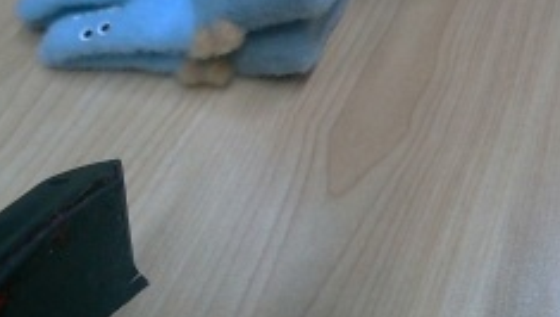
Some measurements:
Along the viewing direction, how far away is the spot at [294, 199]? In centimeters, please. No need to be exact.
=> The estimated depth of the spot at [294, 199] from the camera is 15 cm.
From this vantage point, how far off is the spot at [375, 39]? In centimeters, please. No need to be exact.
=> Looking through the camera, the spot at [375, 39] is about 19 cm away.
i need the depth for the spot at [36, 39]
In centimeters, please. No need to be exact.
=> The distance between the lens and the spot at [36, 39] is 21 cm.
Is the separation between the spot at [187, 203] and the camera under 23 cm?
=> Yes.
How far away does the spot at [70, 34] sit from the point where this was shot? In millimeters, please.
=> The camera is separated from the spot at [70, 34] by 192 mm.
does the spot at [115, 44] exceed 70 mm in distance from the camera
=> Yes.
